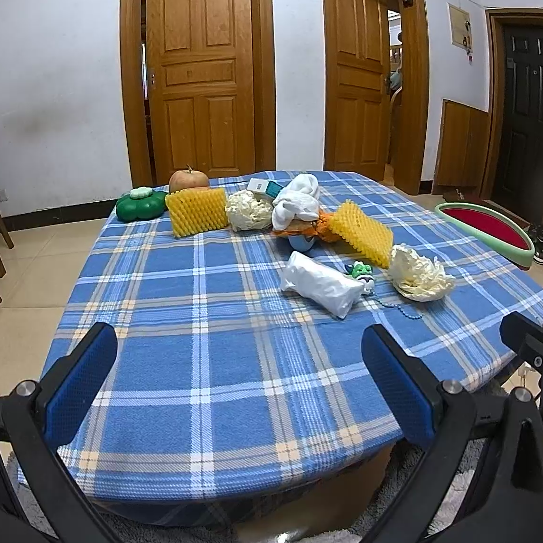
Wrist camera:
Operator: Looking at the gripper camera image, is the white plastic bag at column 330, row 287 narrower than 2 centimetres?
1. Yes 2. No
Robot: 2
Operator: To drag the small green toy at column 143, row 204 across to the white plastic bag at column 330, row 287, does it go up or down in the image?
1. down 2. up
Robot: 1
Operator: To bring the blue plaid cloth at column 235, row 392 to the white plastic bag at column 330, row 287, is the motion to the right or to the left in the image?
1. right 2. left
Robot: 1
Operator: Identify the direction, left or right, in which the small green toy must move to be horizontally centred in the picture.
1. right 2. left
Robot: 1
Operator: To get to the blue plaid cloth at column 235, row 392, what vertical direction in the photo does the small green toy need to move in?
1. up 2. down
Robot: 2
Operator: quick depth q: does the small green toy need to go farther from the cam or closer to the cam to get to the white plastic bag at column 330, row 287?
1. closer 2. farther
Robot: 1
